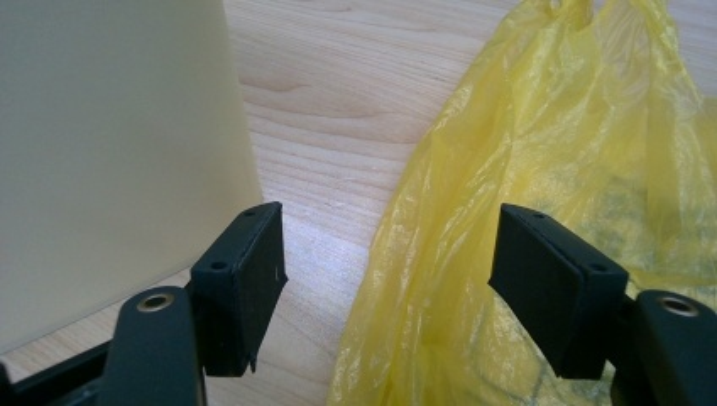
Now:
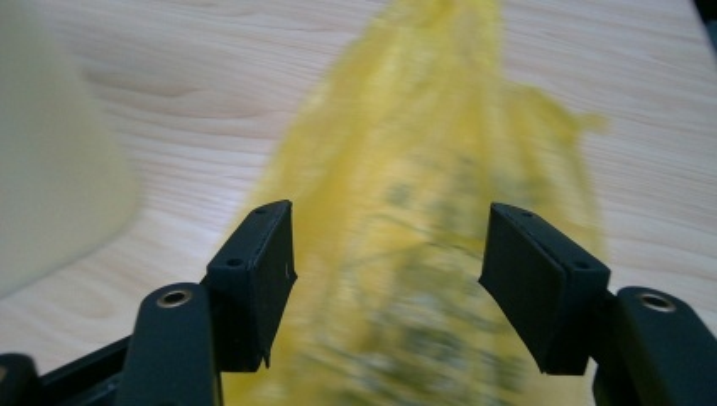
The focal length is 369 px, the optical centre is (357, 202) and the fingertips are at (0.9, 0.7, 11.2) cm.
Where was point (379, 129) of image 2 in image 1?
[521, 138]
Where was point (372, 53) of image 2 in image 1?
[504, 55]
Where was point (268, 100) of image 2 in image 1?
[379, 100]
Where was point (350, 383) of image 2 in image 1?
out of view
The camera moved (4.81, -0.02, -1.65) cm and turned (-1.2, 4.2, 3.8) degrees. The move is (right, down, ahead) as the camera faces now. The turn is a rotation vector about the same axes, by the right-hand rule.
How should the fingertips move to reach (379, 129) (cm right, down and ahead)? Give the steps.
In image 1: (521, 138)
Lens distortion: small
Corrected for the turn = (521, 138) rotated by (1.2, -4.2, -3.8) degrees = (486, 122)
Disparity in x = 486 − 379 = 107 px
Pixels from centre = 486 − 357 = 129 px
Depth = (focal length × move right − pixels from centre × move ahead) / disparity = (369 × 4.81 − 129 × (-1.65)) / 107 = (1774.89 − (-212.85)) / 107 = 1987.74 / 107 = 18.6 cm
Right of the camera = (x − centre x) × depth / focal length = (379 − 357) × 18.6 / 369 = 1.1 cm
Down from the camera = (y − centre y) × depth / focal length = (129 − 202) × 18.6 / 369 = -3.7 cm
From the fingertips = (right, down, depth) − fingertips = (1.1, -3.7, 18.6) − (0.9, 0.7, 11.2) = (0.2, -4.4, 7.4) cm
Between the fingers? no
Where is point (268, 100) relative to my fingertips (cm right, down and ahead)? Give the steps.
In image 1: (379, 100)
Lens distortion: small
Corrected for the turn = (379, 100) rotated by (1.2, -4.2, -3.8) degrees = (345, 91)
Disparity in x = 345 − 268 = 77 px
Pixels from centre = 345 − 357 = -12 px
Depth = (focal length × move right − pixels from centre × move ahead) / disparity = (369 × 4.81 − (-12) × (-1.65)) / 77 = (1774.89 − 19.8) / 77 = 1755.09 / 77 = 22.8 cm
Right of the camera = (x − centre x) × depth / focal length = (268 − 357) × 22.8 / 369 = -5.5 cm
Down from the camera = (y − centre y) × depth / focal length = (100 − 202) × 22.8 / 369 = -6.3 cm
From the fingertips = (right, down, depth) − fingertips = (-5.5, -6.3, 22.8) − (0.9, 0.7, 11.2) = (-6.4, -7.0, 11.6) cm
Between the fingers? no
